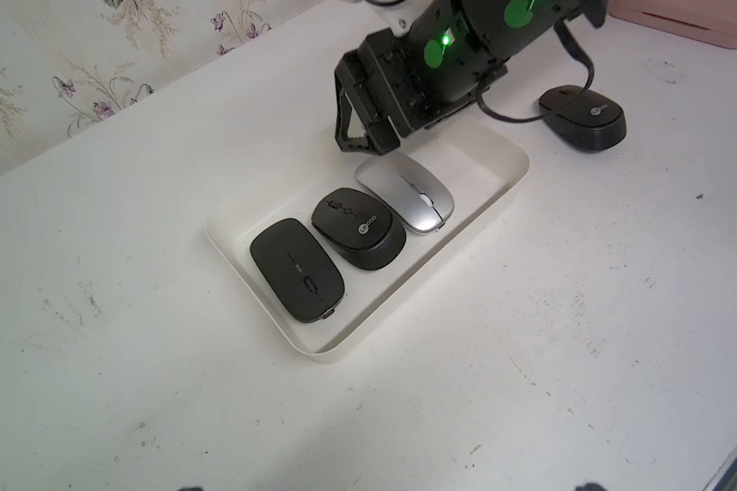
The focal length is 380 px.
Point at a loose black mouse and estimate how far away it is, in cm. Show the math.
Pixel: (584, 117)
Edge pixels: (541, 97), (623, 138)
Size in pixels = sqrt((623 - 541)**2 + (138 - 97)**2) = 92 px
Physical size ~ 9.5 cm
Distance from the camera = focal length * physical size / size in pixels = 380 * 9.5 / 92 = 39.2 cm
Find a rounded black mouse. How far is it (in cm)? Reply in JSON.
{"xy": [358, 228], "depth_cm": 34.8}
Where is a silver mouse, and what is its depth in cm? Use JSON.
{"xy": [405, 194], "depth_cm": 38.4}
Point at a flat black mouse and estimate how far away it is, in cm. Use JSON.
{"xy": [298, 270], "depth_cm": 34.0}
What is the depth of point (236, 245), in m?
0.39
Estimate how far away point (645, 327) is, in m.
0.31
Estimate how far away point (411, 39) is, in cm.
26.7
